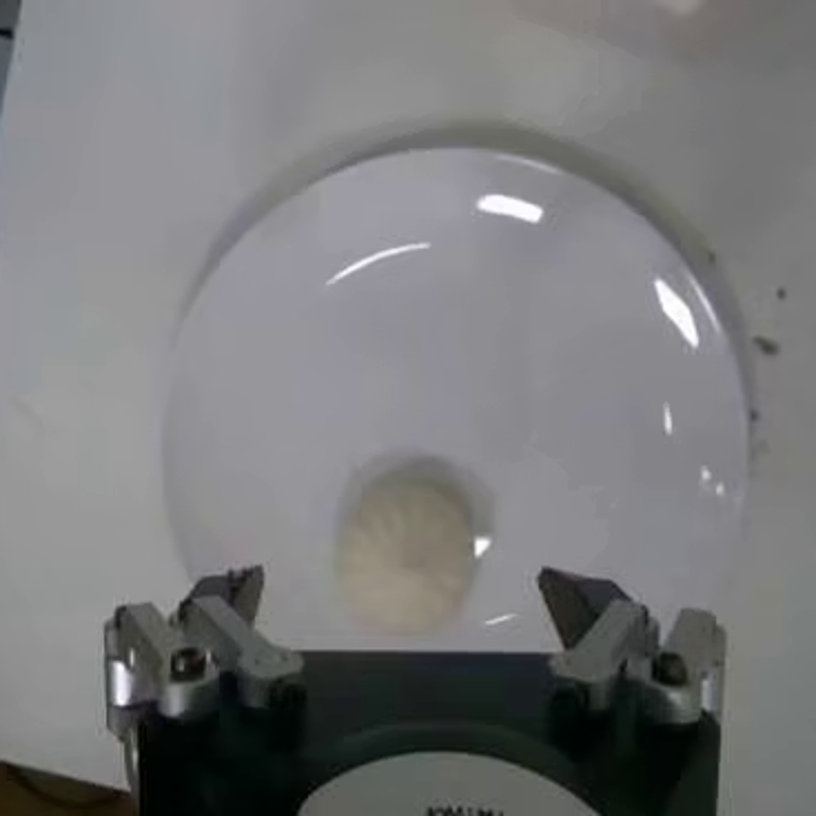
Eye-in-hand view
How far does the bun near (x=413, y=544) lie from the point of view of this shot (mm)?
382 mm, roughly.
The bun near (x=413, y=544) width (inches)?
Somewhere near 2.9 in.
